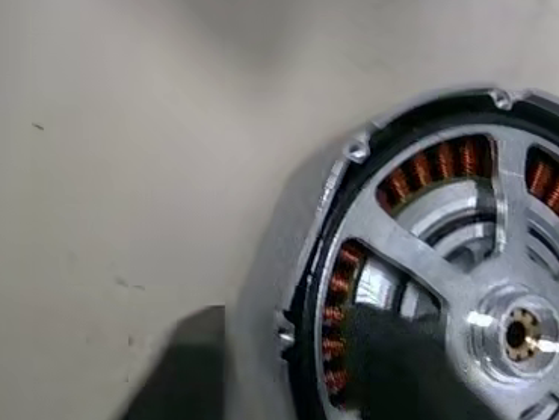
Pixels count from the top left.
Operator: Would pixel 328,61 be farther from the viewpoint than pixel 17,296? Return a boolean.
Robot: true
Operator: Would pixel 438,308 be farther from the viewpoint than pixel 458,381? Return a boolean.
Robot: true
Operator: Let me check the distance from pixel 135,168 to pixel 438,308. Use cm.
Robot: Between pixel 135,168 and pixel 438,308, the distance is 6.3cm.
Operator: Work out how far pixel 494,97 is from the camera's viewpoint. Use cm.
Robot: From the viewpoint of this photo, pixel 494,97 is 11.7cm away.
Operator: What is the true 3D distance from pixel 458,381 to pixel 328,61? Use cm.
Robot: The vector from pixel 458,381 to pixel 328,61 has a length of 8.1cm.
Operator: Report the point-to-point distance between pixel 494,97 and pixel 17,296. Use cm.
Robot: Pixel 494,97 and pixel 17,296 sit about 9.5cm from each other.
Operator: How far from the camera would you say pixel 135,168 is? Use cm.
Robot: Along the camera's viewing axis, pixel 135,168 is 11.4cm out.
